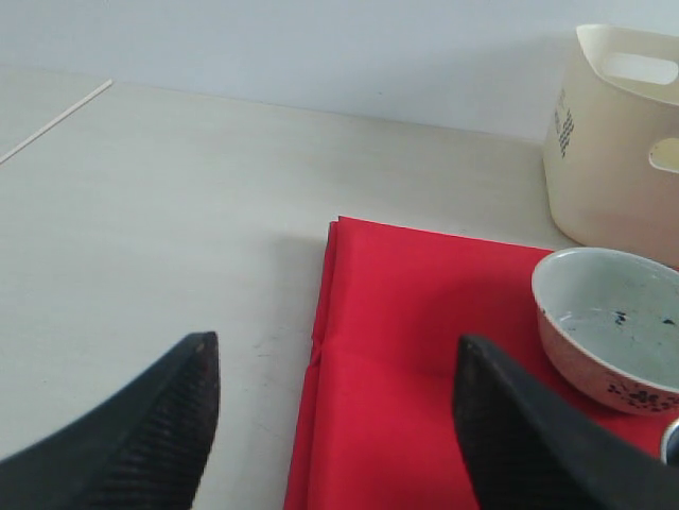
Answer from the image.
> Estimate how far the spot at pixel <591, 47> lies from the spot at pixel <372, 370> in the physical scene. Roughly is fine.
45 cm
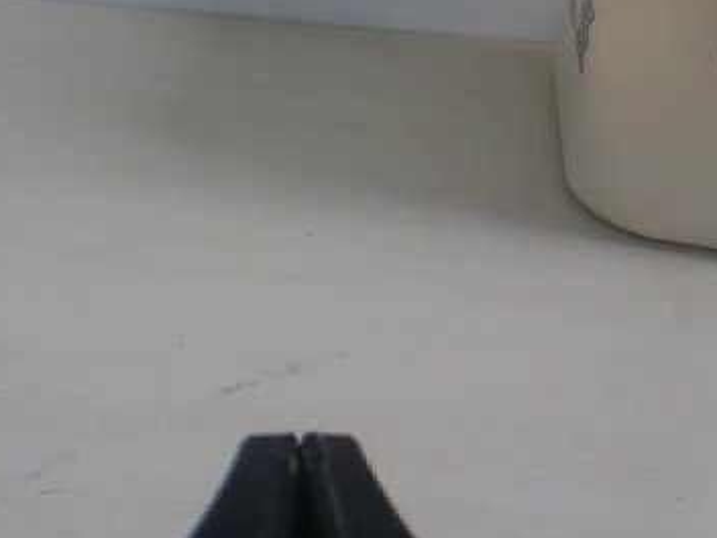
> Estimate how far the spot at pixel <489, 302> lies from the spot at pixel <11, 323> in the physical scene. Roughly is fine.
20 cm
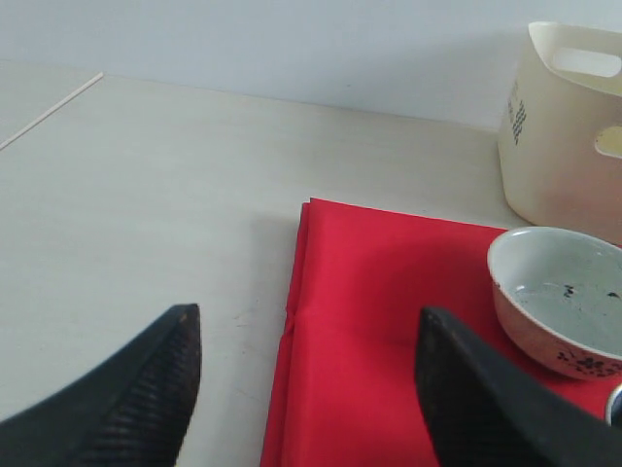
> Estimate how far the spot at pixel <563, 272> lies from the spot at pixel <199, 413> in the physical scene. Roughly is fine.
28 cm
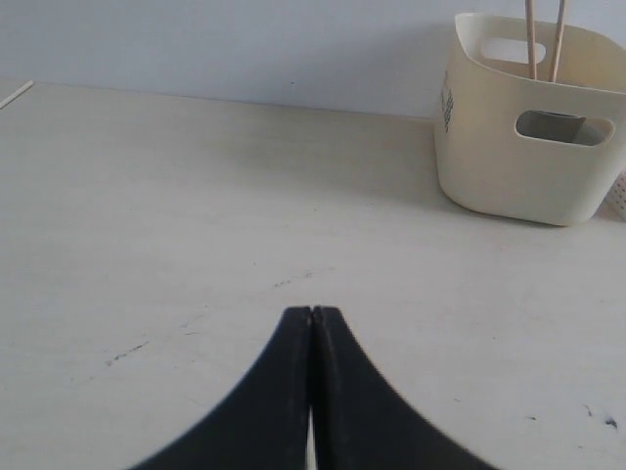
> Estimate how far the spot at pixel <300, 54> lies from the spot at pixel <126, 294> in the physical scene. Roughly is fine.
40 cm
